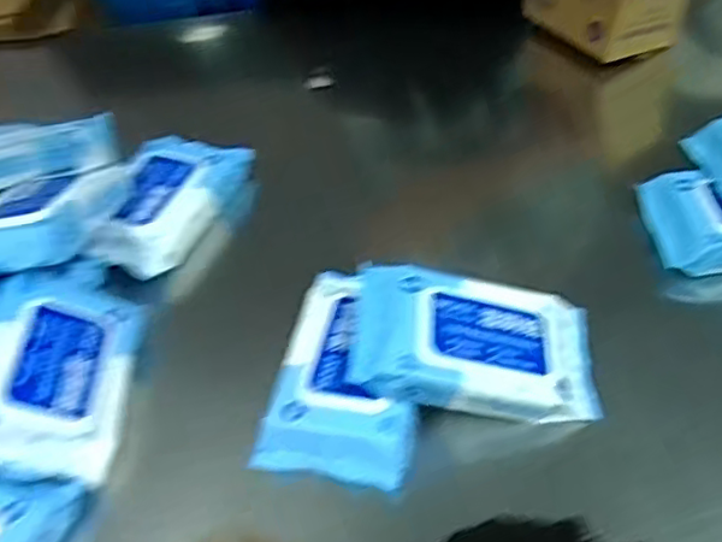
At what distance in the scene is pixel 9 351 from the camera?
548mm

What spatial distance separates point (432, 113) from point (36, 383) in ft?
2.265

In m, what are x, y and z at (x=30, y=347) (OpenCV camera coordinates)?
(-0.243, 0.056, 0.560)

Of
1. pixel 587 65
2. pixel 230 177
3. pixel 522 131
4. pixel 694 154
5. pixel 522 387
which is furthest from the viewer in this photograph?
pixel 522 131

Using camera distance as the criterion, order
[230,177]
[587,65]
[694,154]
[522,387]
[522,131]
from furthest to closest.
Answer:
[522,131]
[587,65]
[230,177]
[694,154]
[522,387]

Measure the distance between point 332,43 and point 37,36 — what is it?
1.383 ft

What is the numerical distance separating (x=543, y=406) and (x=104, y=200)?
42.9cm

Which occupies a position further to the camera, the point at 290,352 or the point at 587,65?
the point at 587,65

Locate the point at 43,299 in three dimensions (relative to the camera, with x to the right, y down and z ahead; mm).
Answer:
(-247, 22, 593)

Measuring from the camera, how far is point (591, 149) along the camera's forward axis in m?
0.903

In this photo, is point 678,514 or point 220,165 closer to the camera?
point 678,514

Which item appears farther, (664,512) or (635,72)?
(635,72)

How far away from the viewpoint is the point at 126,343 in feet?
2.007

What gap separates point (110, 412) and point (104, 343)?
61 millimetres

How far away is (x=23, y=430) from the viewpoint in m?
0.525

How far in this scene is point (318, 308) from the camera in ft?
1.953

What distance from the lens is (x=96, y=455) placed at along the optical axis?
0.547m

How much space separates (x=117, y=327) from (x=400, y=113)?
1.954ft

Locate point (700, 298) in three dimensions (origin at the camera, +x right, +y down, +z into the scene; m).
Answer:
(0.306, 0.024, 0.634)

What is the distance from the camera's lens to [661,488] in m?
0.553

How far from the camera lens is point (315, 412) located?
0.535m

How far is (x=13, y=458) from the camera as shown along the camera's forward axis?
520 mm

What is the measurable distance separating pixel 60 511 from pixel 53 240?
0.213 meters
